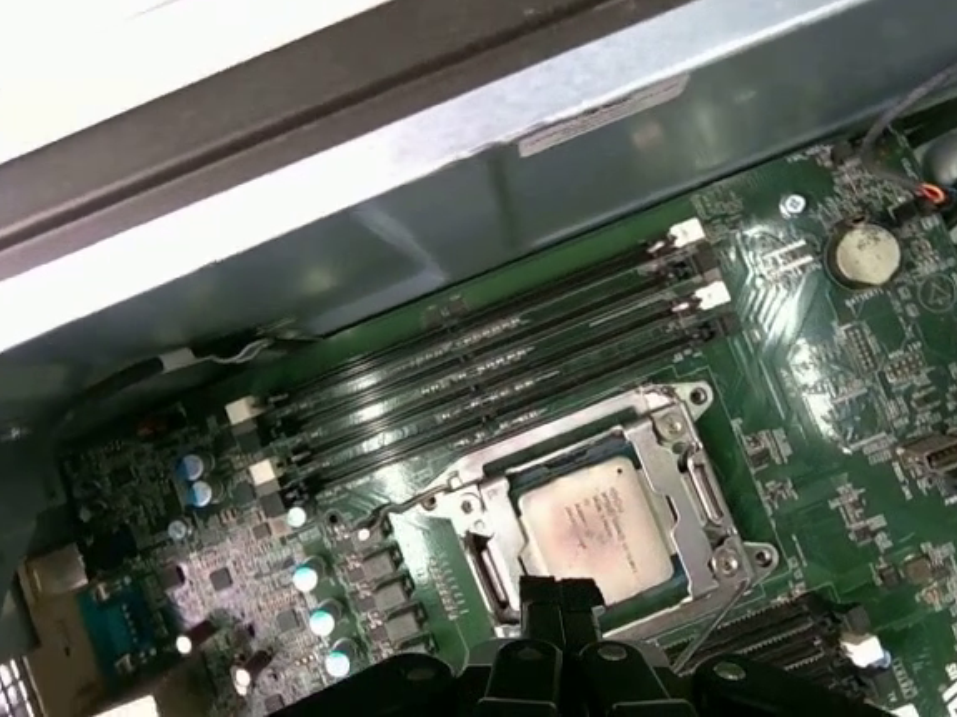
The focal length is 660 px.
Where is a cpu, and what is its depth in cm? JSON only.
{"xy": [598, 521], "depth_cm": 20.6}
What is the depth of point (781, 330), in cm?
21.4
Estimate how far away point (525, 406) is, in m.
0.21
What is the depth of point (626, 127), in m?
0.12
